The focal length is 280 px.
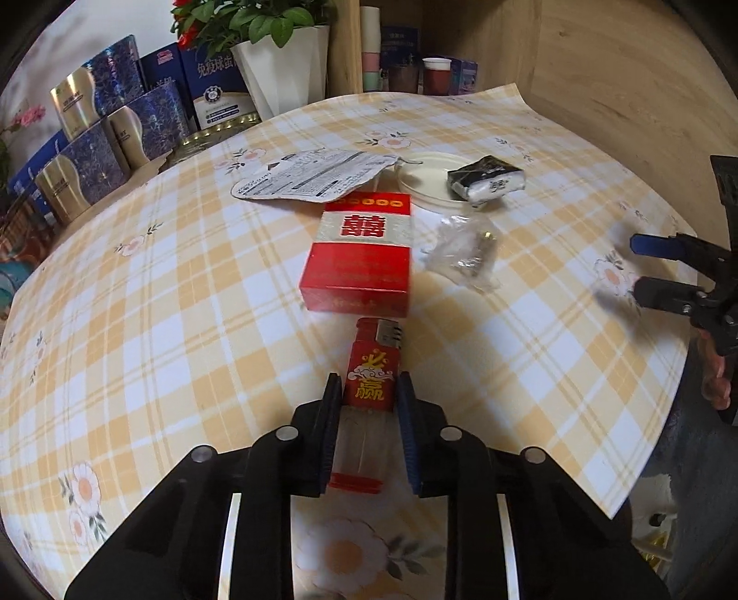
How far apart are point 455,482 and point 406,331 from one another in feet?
0.313

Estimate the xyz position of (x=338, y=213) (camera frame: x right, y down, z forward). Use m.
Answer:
(-0.018, -0.058, 0.170)

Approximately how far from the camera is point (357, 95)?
39.8 cm

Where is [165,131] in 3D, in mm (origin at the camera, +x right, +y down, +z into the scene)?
(-438, -381, 412)

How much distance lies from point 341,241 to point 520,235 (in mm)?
143

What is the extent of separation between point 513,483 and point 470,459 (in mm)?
17

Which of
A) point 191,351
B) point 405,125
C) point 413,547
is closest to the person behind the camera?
point 413,547

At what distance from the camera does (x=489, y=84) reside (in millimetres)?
527

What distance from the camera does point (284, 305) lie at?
0.161 m

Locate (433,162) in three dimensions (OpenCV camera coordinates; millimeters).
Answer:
(66, -142, 250)

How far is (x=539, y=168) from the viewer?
10.77 inches

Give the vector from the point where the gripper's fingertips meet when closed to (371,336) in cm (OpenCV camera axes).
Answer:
(0.3, -2.1, 0.5)

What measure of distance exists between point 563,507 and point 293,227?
218 millimetres

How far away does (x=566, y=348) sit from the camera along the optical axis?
139 millimetres

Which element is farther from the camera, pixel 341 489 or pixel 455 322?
pixel 455 322

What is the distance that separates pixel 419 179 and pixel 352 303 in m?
0.158

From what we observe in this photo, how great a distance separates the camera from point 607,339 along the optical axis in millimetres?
140

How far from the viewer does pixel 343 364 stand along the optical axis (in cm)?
13.9

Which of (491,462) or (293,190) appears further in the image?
(293,190)

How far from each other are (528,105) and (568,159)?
16.83 inches

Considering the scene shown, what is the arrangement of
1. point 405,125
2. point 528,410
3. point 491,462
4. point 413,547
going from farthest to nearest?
point 405,125
point 528,410
point 413,547
point 491,462

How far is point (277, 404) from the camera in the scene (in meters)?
0.127

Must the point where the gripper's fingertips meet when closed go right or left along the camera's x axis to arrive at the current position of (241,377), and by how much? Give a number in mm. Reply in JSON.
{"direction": "left", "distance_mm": 65}

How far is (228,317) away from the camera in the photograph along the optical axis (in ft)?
0.515

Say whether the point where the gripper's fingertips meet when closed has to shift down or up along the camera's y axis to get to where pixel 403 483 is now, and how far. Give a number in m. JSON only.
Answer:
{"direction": "down", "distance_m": 0.041}

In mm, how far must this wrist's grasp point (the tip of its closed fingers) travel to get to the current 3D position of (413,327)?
40

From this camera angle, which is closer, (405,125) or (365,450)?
(365,450)
